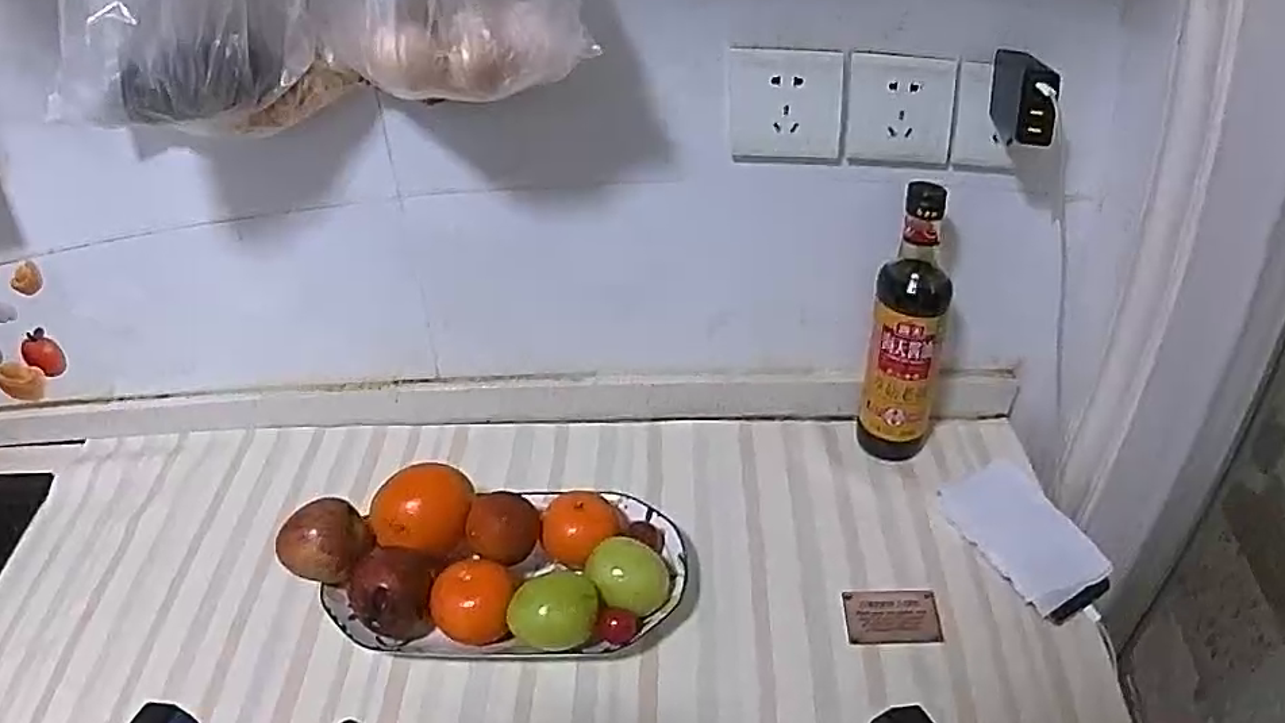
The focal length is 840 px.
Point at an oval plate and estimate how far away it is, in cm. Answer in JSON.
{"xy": [637, 508], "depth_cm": 64.8}
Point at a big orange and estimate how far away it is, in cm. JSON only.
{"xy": [418, 508], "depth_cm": 60.9}
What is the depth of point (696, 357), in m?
0.729
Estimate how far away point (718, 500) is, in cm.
67.8
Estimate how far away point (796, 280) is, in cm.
66.2
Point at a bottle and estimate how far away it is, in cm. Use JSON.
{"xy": [914, 289], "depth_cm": 58.2}
